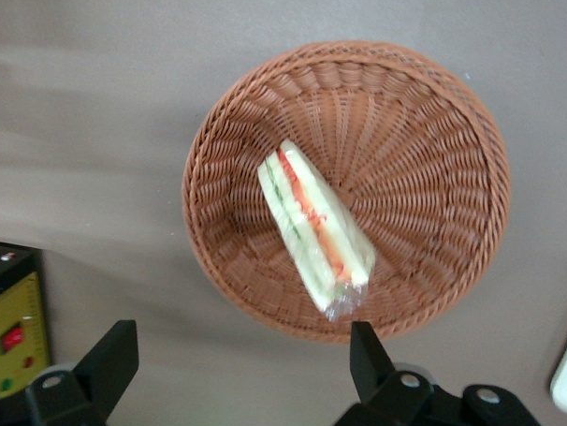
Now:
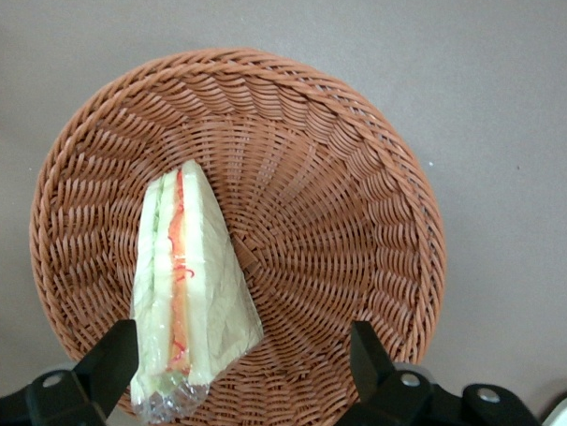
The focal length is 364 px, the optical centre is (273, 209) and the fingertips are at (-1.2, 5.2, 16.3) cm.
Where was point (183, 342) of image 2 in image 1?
[340, 262]
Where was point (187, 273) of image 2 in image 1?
[321, 219]
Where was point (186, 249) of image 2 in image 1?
[313, 203]
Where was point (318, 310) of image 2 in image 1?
[411, 220]
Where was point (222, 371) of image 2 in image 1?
[369, 274]
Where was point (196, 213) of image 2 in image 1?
[308, 176]
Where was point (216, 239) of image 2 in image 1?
[327, 190]
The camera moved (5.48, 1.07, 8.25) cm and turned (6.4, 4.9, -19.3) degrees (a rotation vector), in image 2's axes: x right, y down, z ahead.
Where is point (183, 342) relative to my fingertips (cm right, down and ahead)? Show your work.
Match in image 1: (340, 262)
Lens distortion: small
Without the rotation = (340, 262) rotated by (-6.4, -4.9, 19.3) degrees = (282, 317)
Shift in x = 282 - 183 = 99 px
Pixels from centre = 282 - 273 = 9 px
Depth = (focal length × move right - pixels from centre × move ahead) / shift = (364 × 5.48 - 9 × 8.25) / 99 = (1994.72 - 74.25) / 99 = 1920.47 / 99 = 19.4 cm
Right of the camera = (x - centre x) × depth / focal length = (183 - 273) × 19.4 / 364 = -4.8 cm
Down from the camera = (y - centre y) × depth / focal length = (342 - 209) × 19.4 / 364 = 7.1 cm
Offset = (right, down, depth) - fingertips = (-4.8, 7.1, 19.4) - (-1.2, 5.2, 16.3) = (-3.6, 1.9, 3.1) cm
Between the fingers? no
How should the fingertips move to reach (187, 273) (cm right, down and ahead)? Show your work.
Match in image 1: (321, 219)
Lens distortion: small
Without the rotation = (321, 219) rotated by (-6.4, -4.9, 19.3) degrees = (278, 269)
Shift in x = 278 - 187 = 91 px
Pixels from centre = 278 - 273 = 5 px
Depth = (focal length × move right - pixels from centre × move ahead) / shift = (364 × 5.48 - 5 × 8.25) / 91 = (1994.72 - 41.25) / 91 = 1953.47 / 91 = 21.5 cm
Right of the camera = (x - centre x) × depth / focal length = (187 - 273) × 21.5 / 364 = -5.1 cm
Down from the camera = (y - centre y) × depth / focal length = (273 - 209) × 21.5 / 364 = 3.8 cm
Offset = (right, down, depth) - fingertips = (-5.1, 3.8, 21.5) - (-1.2, 5.2, 16.3) = (-3.9, -1.4, 5.2) cm
Between the fingers? no
